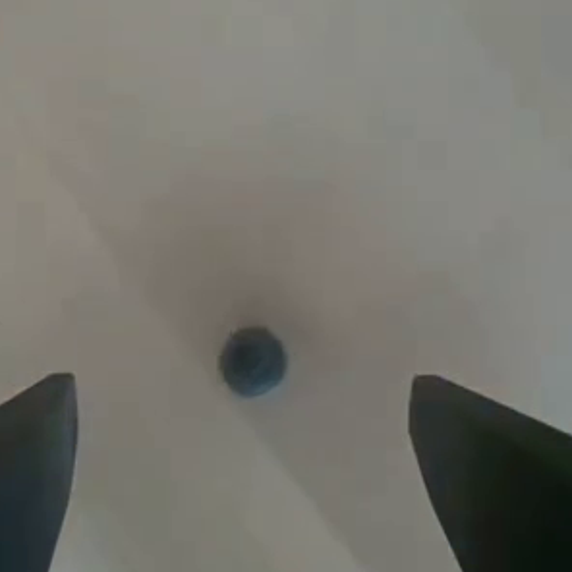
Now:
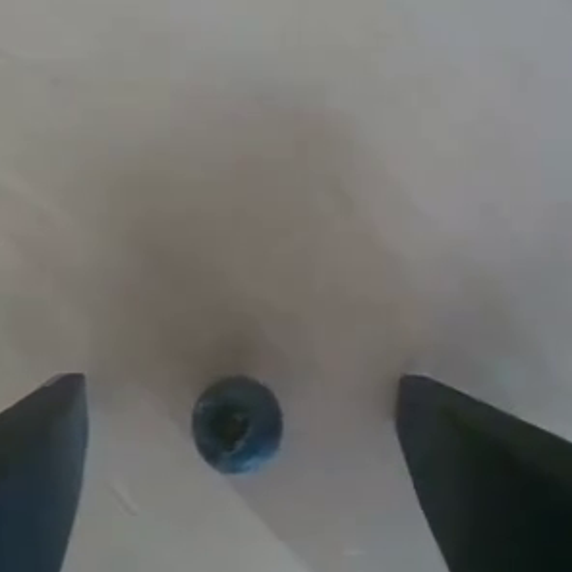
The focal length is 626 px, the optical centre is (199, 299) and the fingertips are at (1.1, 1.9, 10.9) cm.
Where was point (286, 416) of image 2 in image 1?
[290, 357]
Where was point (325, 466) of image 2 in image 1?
[317, 398]
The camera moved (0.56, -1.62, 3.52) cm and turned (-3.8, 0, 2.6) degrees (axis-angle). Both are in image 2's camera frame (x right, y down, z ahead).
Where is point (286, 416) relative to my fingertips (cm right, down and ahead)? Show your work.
Same point in image 1: (290, 357)
Lens distortion: small
Corrected for the turn = (290, 357) rotated by (3.8, 0, -2.6) degrees = (291, 311)
Shift in y = 311 − 416 = -105 px
Pixels from centre = 311 − 299 = 12 px
Depth = (focal length × move down − pixels from centre × move ahead) ÷ shift = (626 × (-1.62) − 12 × 3.52) ÷ (-105) = (-1014.12 − 42.24) ÷ (-105) = -1056.36 ÷ (-105) = 10.1 cm
Right of the camera = (x − centre x) × depth ÷ focal length = (286 − 199) × 10.1 ÷ 626 = 1.4 cm
Down from the camera = (y − centre y) × depth ÷ focal length = (416 − 299) × 10.1 ÷ 626 = 1.9 cm
From the fingertips = (right, down, depth) − fingertips = (1.4, 1.9, 10.1) − (1.1, 1.9, 10.9) = (0.3, 0.0, -0.8) cm
If I closed now, would that point be between the fingertips? yes
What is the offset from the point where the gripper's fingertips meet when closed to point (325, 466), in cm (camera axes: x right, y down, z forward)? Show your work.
Same point in image 1: (317, 398)
Lens distortion: small
Corrected for the turn = (317, 398) rotated by (3.8, 0, -2.6) degrees = (319, 350)
Shift in y = 350 − 466 = -116 px
Pixels from centre = 350 − 299 = 51 px
Depth = (focal length × move down − pixels from centre × move ahead) ÷ shift = (626 × (-1.62) − 51 × 3.52) ÷ (-116) = (-1014.12 − 179.52) ÷ (-116) = -1193.64 ÷ (-116) = 10.3 cm
Right of the camera = (x − centre x) × depth ÷ focal length = (325 − 199) × 10.3 ÷ 626 = 2.1 cm
Down from the camera = (y − centre y) × depth ÷ focal length = (466 − 299) × 10.3 ÷ 626 = 2.7 cm
From the fingertips = (right, down, depth) − fingertips = (2.1, 2.7, 10.3) − (1.1, 1.9, 10.9) = (1.0, 0.8, -0.6) cm
If I closed now, would that point be between the fingertips? yes
